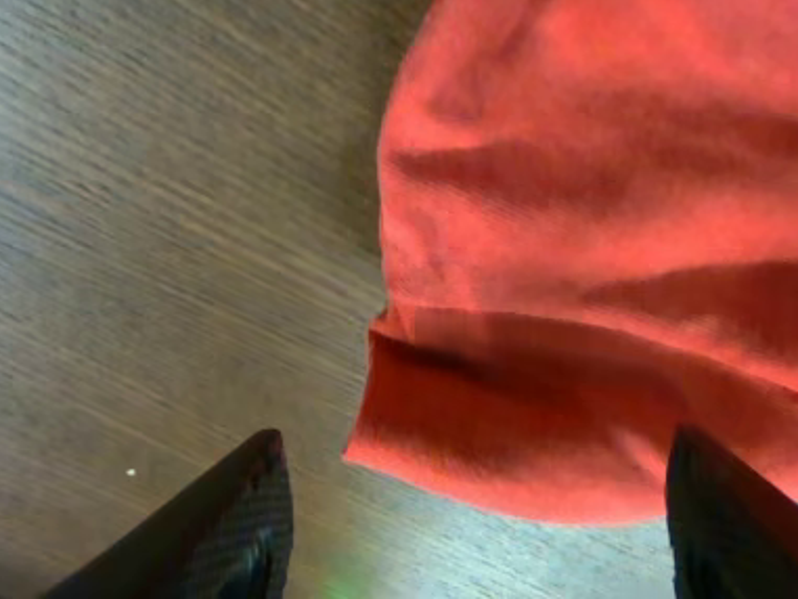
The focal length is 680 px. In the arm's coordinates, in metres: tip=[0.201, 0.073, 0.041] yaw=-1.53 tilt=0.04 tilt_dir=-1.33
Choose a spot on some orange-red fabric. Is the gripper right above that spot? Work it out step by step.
Orange-red fabric: pixel (767, 139)
Where the gripper would land: (470, 293)
Error right in the image ≈ 0.058 m
Error up in the image ≈ 0.030 m
Image right, in the arm's axes = (cos(yaw), sin(yaw)) = (cos(-1.53), sin(-1.53)) = (0.041, -0.999)
Image up, in the arm's axes = (-sin(yaw), cos(yaw)) = (0.999, 0.041)
Move = error right × image right + error up × image up = 0.058 × (0.041, -0.999) + 0.030 × (0.999, 0.041) = (0.032, -0.057) m
Target = tip + move = (0.201, 0.073) + (0.032, -0.057) = (0.233, 0.016) m
Length of the move = √(0.032² + (-0.057)²) = 0.065 m
Lined up (within 0.02 m)? 0.065 ≥ 0.02, so no
